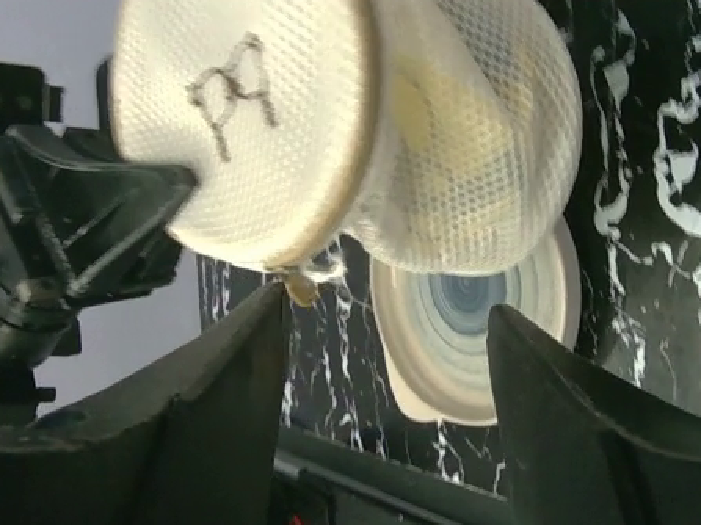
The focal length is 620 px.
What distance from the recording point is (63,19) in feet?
2.807

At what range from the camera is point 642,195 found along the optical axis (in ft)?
1.031

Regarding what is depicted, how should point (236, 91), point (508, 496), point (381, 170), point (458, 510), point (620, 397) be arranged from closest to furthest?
point (620, 397), point (508, 496), point (381, 170), point (236, 91), point (458, 510)

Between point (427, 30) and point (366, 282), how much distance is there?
13.08 inches

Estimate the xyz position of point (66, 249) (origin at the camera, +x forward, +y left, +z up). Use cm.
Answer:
(30.1, 13.5, 0.6)

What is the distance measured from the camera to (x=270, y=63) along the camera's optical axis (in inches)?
9.17

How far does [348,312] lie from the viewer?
0.560m

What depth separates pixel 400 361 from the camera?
1.521ft

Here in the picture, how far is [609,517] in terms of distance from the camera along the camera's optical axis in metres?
0.060

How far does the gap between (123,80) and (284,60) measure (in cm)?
10.6

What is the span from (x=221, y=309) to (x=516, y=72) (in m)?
0.641

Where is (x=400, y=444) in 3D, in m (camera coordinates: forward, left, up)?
(0.506, -0.042, -0.148)

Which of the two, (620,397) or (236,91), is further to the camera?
(236,91)

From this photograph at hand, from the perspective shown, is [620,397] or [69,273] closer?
[620,397]

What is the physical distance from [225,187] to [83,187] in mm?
89

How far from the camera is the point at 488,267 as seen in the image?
27.9 cm

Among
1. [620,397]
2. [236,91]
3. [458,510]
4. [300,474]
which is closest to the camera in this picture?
[620,397]

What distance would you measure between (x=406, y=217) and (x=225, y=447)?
0.589 ft

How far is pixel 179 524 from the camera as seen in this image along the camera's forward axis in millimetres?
69

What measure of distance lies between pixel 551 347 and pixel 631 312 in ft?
0.819

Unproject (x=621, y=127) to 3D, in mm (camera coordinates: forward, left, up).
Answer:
(321, -147, 73)

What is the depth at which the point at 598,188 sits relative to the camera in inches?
13.23

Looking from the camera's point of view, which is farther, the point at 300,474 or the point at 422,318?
the point at 300,474
